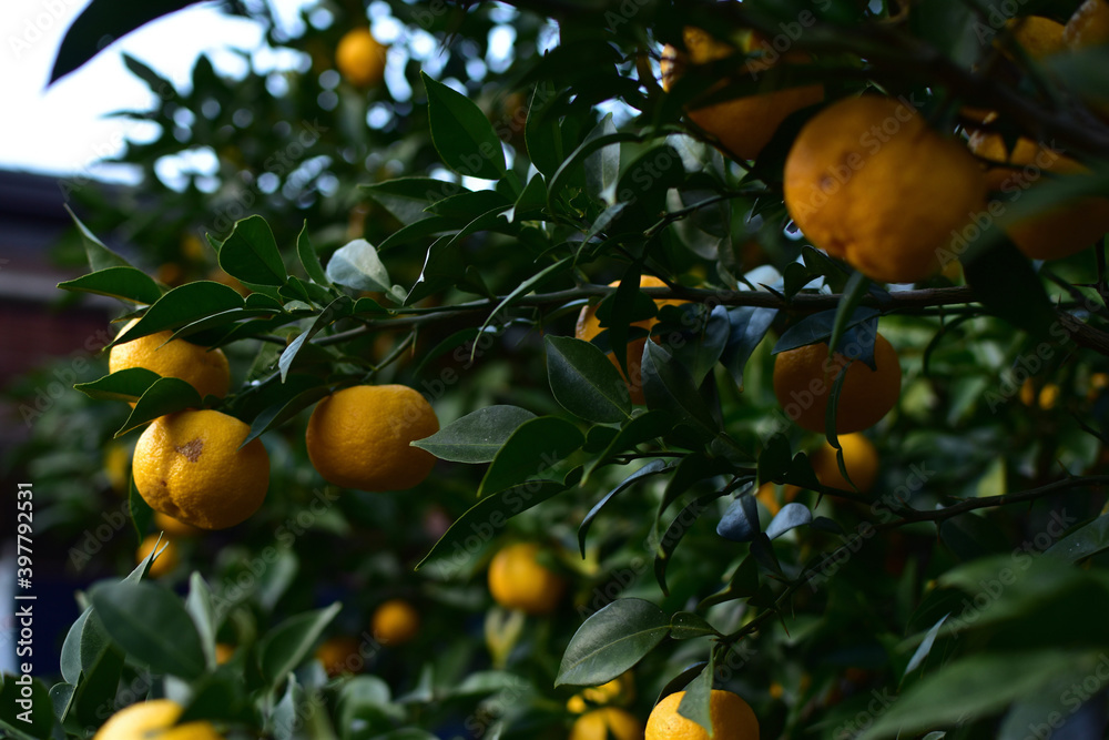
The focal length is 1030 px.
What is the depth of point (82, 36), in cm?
35.2
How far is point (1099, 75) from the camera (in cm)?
31.2
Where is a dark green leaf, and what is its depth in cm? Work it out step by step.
Location: (485, 525)
Opposite edges: (417, 569), (555, 480)
Size in pixels = sqrt((555 - 417)^2 + (569 - 480)^2) = 164 px
True size ≈ 7.8 cm
Depth = focal length * true size / size in pixels = 1030 * 7.8 / 164 = 49.0 cm
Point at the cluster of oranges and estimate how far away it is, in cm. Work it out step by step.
Location: (237, 470)
Opposite edges: (135, 446), (437, 428)
Size in pixels = sqrt((437 - 135)^2 + (446 - 428)^2) = 303 px
True size ≈ 16.2 cm
Depth = focal length * true size / size in pixels = 1030 * 16.2 / 303 = 55.1 cm
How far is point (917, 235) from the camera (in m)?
0.362
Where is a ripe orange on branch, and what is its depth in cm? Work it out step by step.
Location: (879, 189)
Opposite edges: (797, 138), (957, 231)
Size in pixels = sqrt((957 - 797)^2 + (231 - 138)^2) = 185 px
True size ≈ 6.6 cm
Depth = focal length * true size / size in pixels = 1030 * 6.6 / 185 = 36.7 cm
